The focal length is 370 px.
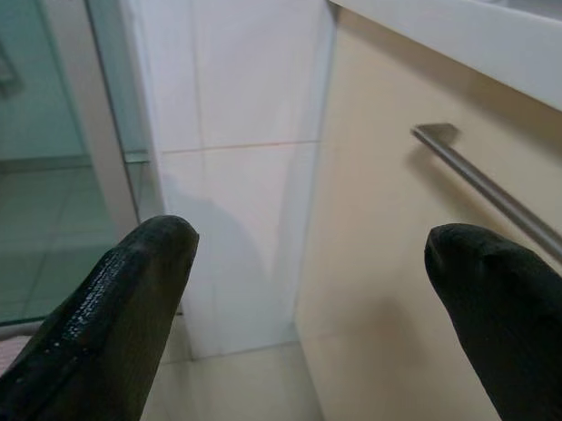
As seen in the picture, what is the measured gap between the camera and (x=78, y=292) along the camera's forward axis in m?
0.06

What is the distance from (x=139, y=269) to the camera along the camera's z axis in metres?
0.07

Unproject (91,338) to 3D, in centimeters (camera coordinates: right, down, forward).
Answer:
(-3.0, 2.0, 5.8)

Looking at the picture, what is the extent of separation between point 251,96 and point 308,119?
8.2 cm

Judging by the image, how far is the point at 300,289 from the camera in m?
0.76

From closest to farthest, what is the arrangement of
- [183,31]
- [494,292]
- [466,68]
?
1. [494,292]
2. [466,68]
3. [183,31]

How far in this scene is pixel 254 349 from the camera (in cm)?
83.9

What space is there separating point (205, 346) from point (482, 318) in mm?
814

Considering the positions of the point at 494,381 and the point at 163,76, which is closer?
the point at 494,381

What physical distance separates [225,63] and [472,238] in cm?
37.9

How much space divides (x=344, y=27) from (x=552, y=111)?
0.28 m

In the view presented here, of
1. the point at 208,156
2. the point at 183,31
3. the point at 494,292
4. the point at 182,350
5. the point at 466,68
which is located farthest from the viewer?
the point at 182,350

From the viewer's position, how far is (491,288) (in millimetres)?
76

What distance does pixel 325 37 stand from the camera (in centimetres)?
41.9

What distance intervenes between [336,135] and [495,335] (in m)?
0.40

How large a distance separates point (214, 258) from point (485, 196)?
48.0cm

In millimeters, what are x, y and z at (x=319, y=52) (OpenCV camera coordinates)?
(45, -185, 426)

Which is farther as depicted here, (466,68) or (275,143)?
(275,143)

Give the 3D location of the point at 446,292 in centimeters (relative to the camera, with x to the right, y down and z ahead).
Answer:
(4.2, 2.1, 9.5)

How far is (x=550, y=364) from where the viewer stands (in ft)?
0.21

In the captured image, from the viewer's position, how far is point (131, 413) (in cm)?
6.8

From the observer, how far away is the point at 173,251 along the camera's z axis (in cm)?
8.6

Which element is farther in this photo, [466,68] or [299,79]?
[299,79]
